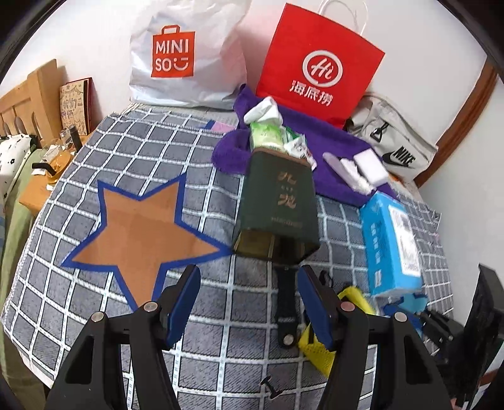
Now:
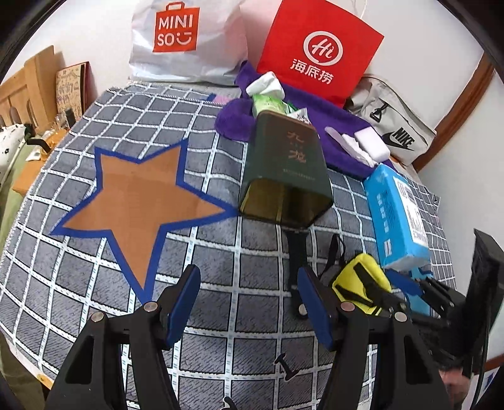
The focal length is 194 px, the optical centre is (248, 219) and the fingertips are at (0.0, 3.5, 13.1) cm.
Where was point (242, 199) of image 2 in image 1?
[235, 240]
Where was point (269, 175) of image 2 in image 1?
[257, 225]
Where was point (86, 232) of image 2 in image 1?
[94, 266]
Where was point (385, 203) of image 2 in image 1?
[378, 233]
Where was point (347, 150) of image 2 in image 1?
[344, 178]
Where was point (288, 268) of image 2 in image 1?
[276, 302]
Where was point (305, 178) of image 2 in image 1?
[292, 226]
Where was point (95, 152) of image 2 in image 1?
[98, 185]
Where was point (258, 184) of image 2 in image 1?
[248, 232]
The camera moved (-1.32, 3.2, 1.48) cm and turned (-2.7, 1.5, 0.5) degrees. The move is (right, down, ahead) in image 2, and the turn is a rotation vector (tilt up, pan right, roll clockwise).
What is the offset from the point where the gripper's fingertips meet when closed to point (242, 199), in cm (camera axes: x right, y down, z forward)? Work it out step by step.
In image 1: (235, 240)
Lens distortion: small
Without the rotation = (235, 240) rotated by (2.7, -1.5, -0.5) degrees = (230, 231)
Disparity in y = 231 - 199 = 32 px
Pixels from centre = 231 - 219 = 12 px
Depth = (focal length · move down - pixels from centre · move ahead) / disparity = (194 · 3.2 - 12 · 1.48) / 32 = (620.8 - 17.76) / 32 = 603.04 / 32 = 18.8 cm
Right of the camera = (x - centre x) · depth / focal length = (242 - 248) · 18.8 / 194 = -0.6 cm
Down from the camera = (y - centre y) · depth / focal length = (199 - 219) · 18.8 / 194 = -1.9 cm
From the fingertips = (right, down, depth) - fingertips = (-0.6, -1.9, 18.8) - (0.0, 3.5, 13.1) = (-0.6, -5.4, 5.7) cm
Would the fingertips close on that exact spot? no
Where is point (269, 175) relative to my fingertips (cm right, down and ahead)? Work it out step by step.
In image 1: (257, 225)
Lens distortion: small
Without the rotation = (257, 225) rotated by (2.7, -1.5, -0.5) degrees = (252, 216)
Disparity in y = 216 - 175 = 41 px
Pixels from centre = 216 - 219 = -3 px
Depth = (focal length · move down - pixels from centre · move ahead) / disparity = (194 · 3.2 - (-3) · 1.48) / 41 = (620.8 - (-4.44)) / 41 = 625.24 / 41 = 15.2 cm
Right of the camera = (x - centre x) · depth / focal length = (269 - 248) · 15.2 / 194 = 1.6 cm
Down from the camera = (y - centre y) · depth / focal length = (175 - 219) · 15.2 / 194 = -3.4 cm
From the fingertips = (right, down, depth) - fingertips = (1.6, -3.4, 15.2) - (0.0, 3.5, 13.1) = (1.6, -6.9, 2.1) cm
Would the fingertips close on that exact spot? no
